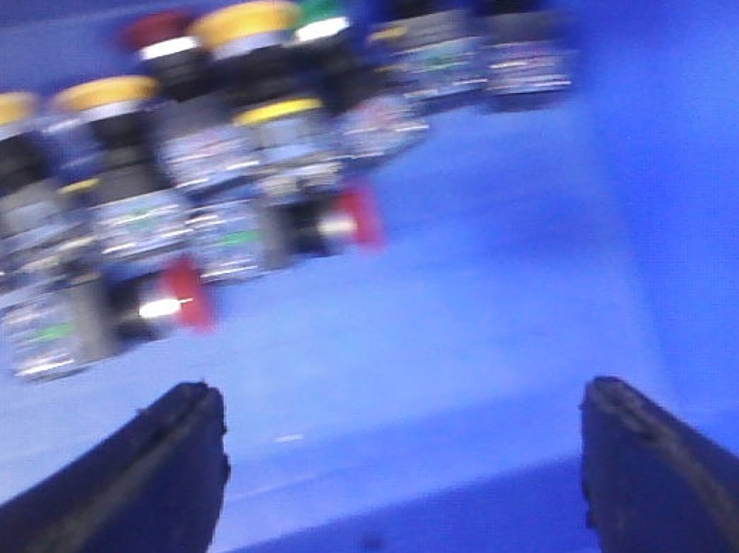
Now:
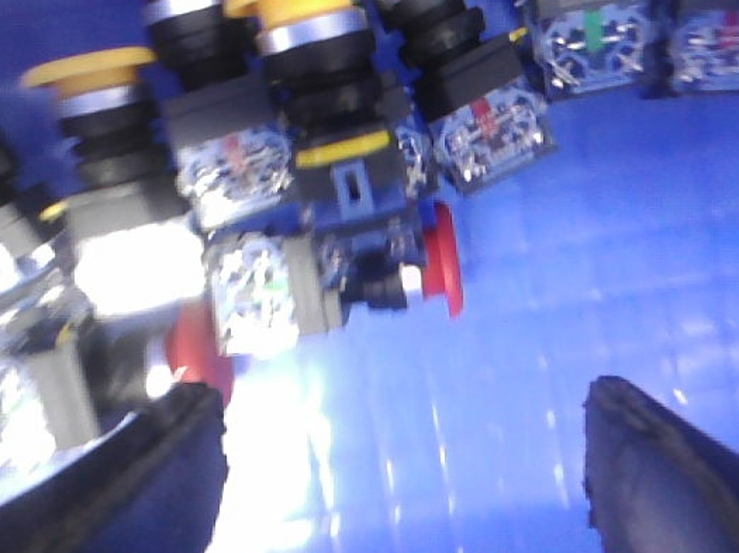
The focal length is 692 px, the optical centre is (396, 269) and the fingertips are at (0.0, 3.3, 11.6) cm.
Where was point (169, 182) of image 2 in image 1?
[164, 163]
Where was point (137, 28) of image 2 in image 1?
[136, 65]
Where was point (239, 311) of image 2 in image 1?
[217, 254]
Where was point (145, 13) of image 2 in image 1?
[140, 54]
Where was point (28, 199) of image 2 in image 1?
[61, 177]
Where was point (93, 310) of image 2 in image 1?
[107, 260]
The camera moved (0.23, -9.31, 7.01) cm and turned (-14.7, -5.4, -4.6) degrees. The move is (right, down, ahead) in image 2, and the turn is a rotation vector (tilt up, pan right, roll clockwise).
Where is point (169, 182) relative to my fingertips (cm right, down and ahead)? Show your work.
Match in image 1: (164, 163)
Lens distortion: small
Without the rotation = (164, 163) rotated by (14.7, 5.4, 4.6) degrees = (237, -42)
Shift in y = -42 - 182 = -224 px
Pixels from centre = -42 - 269 = -311 px
Depth = (focal length * move down - pixels from centre * move ahead) / shift = (692 * (-9.31) - (-311) * 7.01) / (-224) = (-6442.52 - (-2180.11)) / (-224) = -4262.41 / (-224) = 19.0 cm
Right of the camera = (x - centre x) * depth / focal length = (169 - 396) * 19.0 / 692 = -6.2 cm
Down from the camera = (y - centre y) * depth / focal length = (182 - 269) * 19.0 / 692 = -2.4 cm
From the fingertips = (right, down, depth) - fingertips = (-6.2, -2.4, 19.0) - (0.0, 3.3, 11.6) = (-6.2, -5.7, 7.4) cm
Would closing now pinch that exact spot? no
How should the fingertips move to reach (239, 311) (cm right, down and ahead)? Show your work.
Match in image 1: (217, 254)
Lens distortion: small
Without the rotation = (217, 254) rotated by (14.7, 5.4, 4.6) degrees = (289, 61)
Shift in y = 61 - 311 = -250 px
Pixels from centre = 61 - 269 = -208 px
Depth = (focal length * move down - pixels from centre * move ahead) / shift = (692 * (-9.31) - (-208) * 7.01) / (-250) = (-6442.52 - (-1458.08)) / (-250) = -4984.44 / (-250) = 19.9 cm
Right of the camera = (x - centre x) * depth / focal length = (239 - 396) * 19.9 / 692 = -4.5 cm
Down from the camera = (y - centre y) * depth / focal length = (311 - 269) * 19.9 / 692 = 1.2 cm
From the fingertips = (right, down, depth) - fingertips = (-4.5, 1.2, 19.9) - (0.0, 3.3, 11.6) = (-4.5, -2.1, 8.3) cm
Would closing now pinch that exact spot? no
